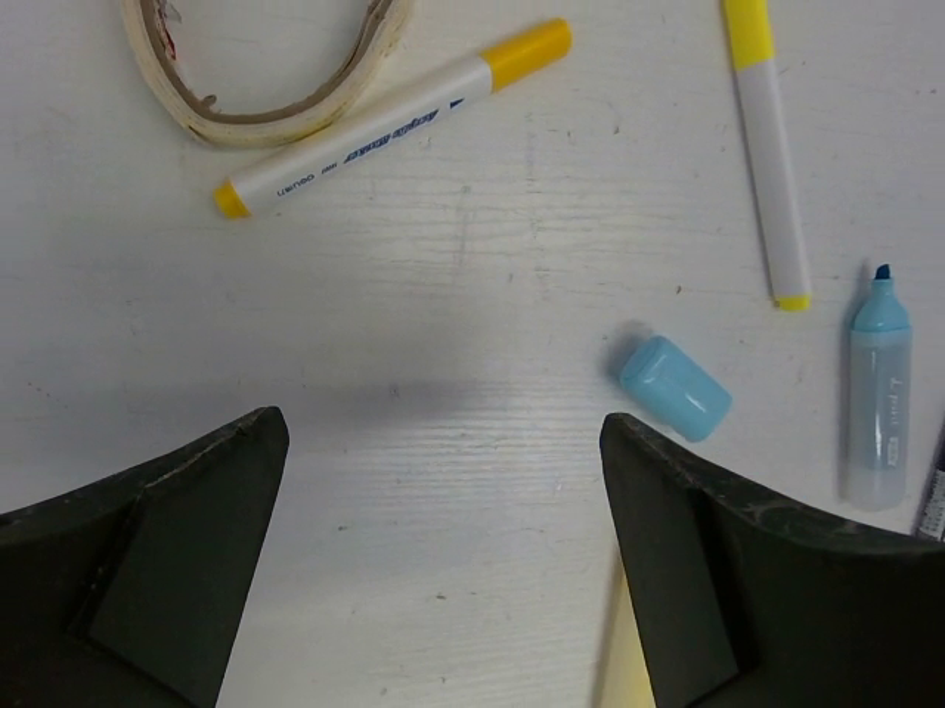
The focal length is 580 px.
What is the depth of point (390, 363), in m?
0.198
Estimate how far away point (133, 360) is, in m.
0.179
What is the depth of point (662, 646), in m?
0.104
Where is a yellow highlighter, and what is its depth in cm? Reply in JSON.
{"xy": [257, 188], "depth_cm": 17.1}
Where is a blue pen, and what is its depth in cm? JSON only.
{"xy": [880, 338], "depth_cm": 22.9}
